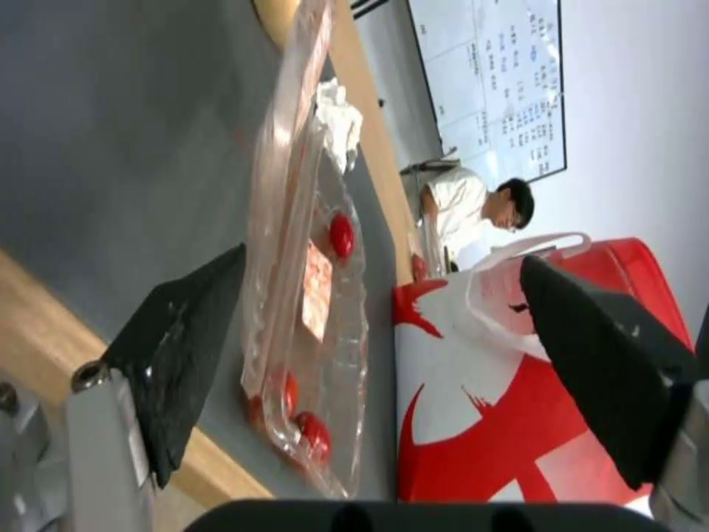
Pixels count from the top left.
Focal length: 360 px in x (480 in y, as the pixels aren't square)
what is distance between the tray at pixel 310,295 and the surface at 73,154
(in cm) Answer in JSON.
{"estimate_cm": 14.2}
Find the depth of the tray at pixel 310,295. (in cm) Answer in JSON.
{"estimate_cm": 24.1}
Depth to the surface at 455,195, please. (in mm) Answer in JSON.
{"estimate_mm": 2186}
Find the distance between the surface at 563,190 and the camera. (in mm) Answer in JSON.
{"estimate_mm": 3030}
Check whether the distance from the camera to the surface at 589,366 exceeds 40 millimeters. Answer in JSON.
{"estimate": true}
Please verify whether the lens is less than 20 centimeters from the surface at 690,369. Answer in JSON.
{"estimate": true}
